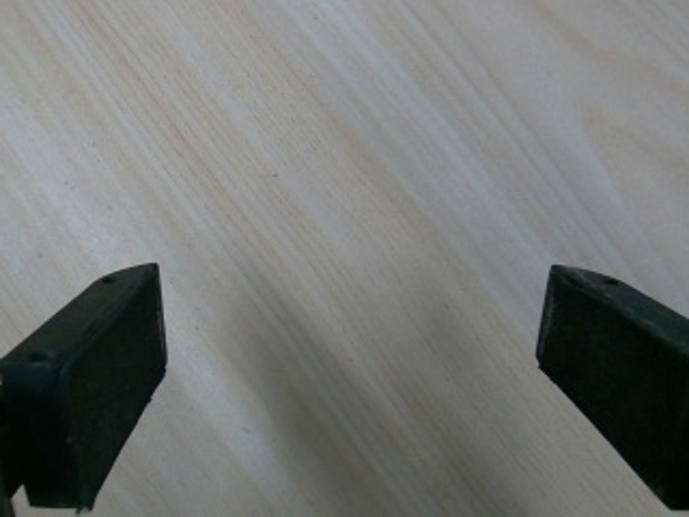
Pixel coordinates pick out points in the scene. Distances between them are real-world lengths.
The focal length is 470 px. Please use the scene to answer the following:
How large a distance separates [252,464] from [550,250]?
3.90 inches

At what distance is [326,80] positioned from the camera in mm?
132

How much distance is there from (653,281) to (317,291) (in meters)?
0.09

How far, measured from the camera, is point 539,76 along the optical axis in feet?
0.44

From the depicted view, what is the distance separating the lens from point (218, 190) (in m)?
0.13

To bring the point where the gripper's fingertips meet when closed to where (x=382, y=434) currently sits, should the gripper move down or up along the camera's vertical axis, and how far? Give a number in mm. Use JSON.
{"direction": "down", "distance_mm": 41}

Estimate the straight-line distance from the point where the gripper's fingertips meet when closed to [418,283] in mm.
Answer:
25

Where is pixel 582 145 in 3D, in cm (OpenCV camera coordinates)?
(6.5, -3.1, 13.4)

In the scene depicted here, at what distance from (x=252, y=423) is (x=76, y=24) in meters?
0.12

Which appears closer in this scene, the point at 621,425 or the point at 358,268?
the point at 621,425

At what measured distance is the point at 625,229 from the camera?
13.3cm

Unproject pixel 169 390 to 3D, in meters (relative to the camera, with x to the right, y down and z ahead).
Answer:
(-0.048, 0.036, 0.124)

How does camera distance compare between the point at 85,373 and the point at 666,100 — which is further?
the point at 666,100

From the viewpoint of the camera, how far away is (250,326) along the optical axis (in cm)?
12.7

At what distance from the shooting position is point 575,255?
132 mm

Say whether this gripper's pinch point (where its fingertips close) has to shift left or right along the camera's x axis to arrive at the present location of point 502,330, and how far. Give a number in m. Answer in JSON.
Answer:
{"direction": "right", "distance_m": 0.042}

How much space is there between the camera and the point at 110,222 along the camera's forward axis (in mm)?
127

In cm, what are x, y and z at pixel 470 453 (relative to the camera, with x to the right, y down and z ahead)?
(3.3, 5.2, 12.7)

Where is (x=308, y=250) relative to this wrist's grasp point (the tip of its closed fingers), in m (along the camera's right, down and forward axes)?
(-0.011, -0.008, 0.016)

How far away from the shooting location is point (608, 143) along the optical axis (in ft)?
0.44

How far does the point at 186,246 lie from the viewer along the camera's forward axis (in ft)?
0.42

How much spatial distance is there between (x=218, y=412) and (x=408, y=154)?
88mm

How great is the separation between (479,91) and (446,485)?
10.8 cm

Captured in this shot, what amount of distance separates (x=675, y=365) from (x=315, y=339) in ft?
0.26

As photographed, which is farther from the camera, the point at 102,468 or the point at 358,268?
the point at 358,268
